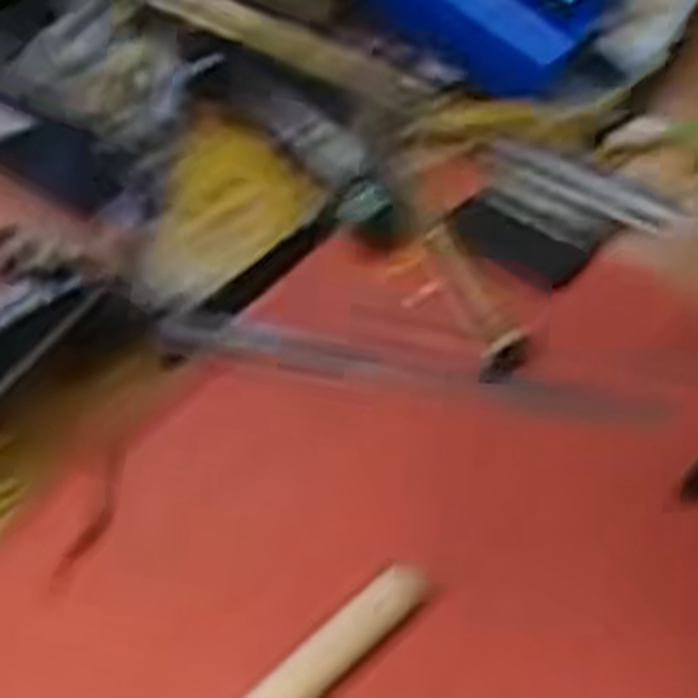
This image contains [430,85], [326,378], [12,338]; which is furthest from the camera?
[430,85]

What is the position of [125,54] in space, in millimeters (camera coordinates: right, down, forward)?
(-65, -86, 440)

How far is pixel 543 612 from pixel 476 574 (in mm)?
18

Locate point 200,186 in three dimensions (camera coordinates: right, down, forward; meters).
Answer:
(-0.041, -0.044, 0.413)

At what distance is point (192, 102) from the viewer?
0.42 m

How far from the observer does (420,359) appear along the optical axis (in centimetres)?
37.8

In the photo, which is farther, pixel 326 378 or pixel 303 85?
pixel 303 85

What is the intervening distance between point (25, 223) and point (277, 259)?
0.07 meters

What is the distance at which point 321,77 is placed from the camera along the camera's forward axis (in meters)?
0.43

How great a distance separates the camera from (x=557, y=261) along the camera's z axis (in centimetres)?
39.2

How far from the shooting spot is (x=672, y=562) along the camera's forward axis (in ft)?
1.13

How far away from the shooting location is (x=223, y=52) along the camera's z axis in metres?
0.42

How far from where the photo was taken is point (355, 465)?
1.180 feet

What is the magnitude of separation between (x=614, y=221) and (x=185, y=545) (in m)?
0.14

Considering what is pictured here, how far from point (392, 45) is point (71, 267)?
130 millimetres

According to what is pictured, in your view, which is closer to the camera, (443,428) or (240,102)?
(443,428)

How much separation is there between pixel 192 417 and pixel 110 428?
0.82 inches

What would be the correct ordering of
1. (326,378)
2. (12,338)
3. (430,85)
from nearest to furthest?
(12,338)
(326,378)
(430,85)

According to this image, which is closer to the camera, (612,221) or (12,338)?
(12,338)

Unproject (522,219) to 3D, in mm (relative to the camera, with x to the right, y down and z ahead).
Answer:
(47, -35, 405)

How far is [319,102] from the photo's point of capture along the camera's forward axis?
0.43m

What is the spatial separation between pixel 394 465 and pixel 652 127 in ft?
0.43

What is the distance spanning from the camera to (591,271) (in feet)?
1.27
